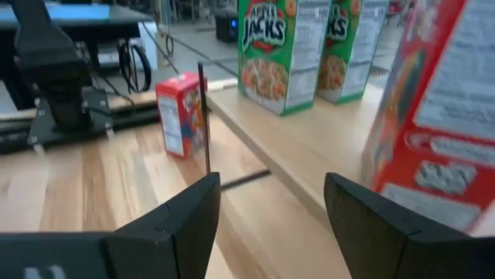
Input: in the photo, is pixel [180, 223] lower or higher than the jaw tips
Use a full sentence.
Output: In the photo, pixel [180, 223] appears lower than the jaw tips.
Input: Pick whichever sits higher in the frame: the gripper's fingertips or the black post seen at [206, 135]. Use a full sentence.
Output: The black post seen at [206, 135] is higher in the frame.
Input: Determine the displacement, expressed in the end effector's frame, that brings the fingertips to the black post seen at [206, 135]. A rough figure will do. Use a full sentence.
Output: The TCP reaches the black post seen at [206, 135] after a tool-frame translation of 64 millimeters left, 42 millimeters down and 187 millimeters forward.
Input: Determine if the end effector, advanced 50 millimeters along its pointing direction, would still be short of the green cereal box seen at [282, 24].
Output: Yes
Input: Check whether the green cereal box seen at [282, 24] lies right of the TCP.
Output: Yes
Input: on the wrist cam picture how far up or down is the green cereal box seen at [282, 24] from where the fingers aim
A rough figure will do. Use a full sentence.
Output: In the wrist view, the vertical jog that puts the tool tip in line with the green cereal box seen at [282, 24] is 73 millimeters up.
